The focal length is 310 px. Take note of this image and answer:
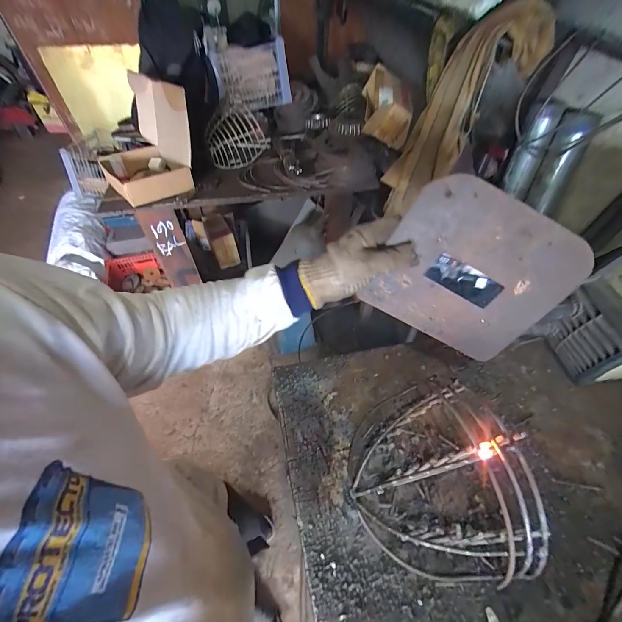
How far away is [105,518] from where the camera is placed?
18.6 centimetres

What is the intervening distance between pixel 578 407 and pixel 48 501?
2.197 feet

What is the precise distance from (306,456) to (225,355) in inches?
7.38

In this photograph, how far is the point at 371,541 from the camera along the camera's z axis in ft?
1.267

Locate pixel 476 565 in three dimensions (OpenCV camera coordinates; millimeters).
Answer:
(206, 317, 382)

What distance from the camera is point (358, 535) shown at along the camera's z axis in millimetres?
388

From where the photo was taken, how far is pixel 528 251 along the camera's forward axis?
0.346 meters

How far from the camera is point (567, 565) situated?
38.1 cm

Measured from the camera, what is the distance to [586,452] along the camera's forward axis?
0.459 m

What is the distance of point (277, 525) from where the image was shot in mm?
1110

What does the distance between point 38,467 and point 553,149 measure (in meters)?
1.162

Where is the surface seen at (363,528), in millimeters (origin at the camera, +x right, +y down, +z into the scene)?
(67, 279, 393)

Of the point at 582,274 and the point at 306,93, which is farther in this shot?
the point at 306,93

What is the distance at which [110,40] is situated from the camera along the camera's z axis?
1.400 meters

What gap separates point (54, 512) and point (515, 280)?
0.456 m

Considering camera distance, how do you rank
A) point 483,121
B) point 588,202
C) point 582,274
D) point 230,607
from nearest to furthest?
1. point 230,607
2. point 582,274
3. point 588,202
4. point 483,121

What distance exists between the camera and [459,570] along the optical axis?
1.238ft

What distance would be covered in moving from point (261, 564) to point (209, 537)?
39.50 inches

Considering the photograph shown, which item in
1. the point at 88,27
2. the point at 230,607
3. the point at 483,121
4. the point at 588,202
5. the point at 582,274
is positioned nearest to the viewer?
the point at 230,607

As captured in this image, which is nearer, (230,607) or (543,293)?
(230,607)

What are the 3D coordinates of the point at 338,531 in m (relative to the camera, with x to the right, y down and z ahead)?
(0.035, 0.279, 0.388)

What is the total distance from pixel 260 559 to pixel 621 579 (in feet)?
3.385

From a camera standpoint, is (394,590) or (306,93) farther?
(306,93)
